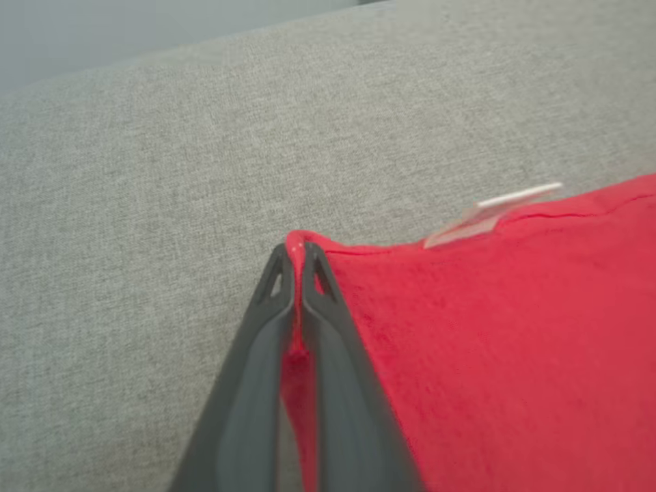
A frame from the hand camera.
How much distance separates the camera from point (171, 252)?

Roughly 12.6 cm from the viewpoint.

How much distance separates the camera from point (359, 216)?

Roughly 13.5 cm from the viewpoint.

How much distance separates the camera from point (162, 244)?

Roughly 12.7 cm from the viewpoint.

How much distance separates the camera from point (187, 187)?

Roughly 13.7 cm from the viewpoint.

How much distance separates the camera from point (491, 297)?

Roughly 12.6 cm from the viewpoint.

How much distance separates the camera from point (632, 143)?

Roughly 15.4 cm from the viewpoint.

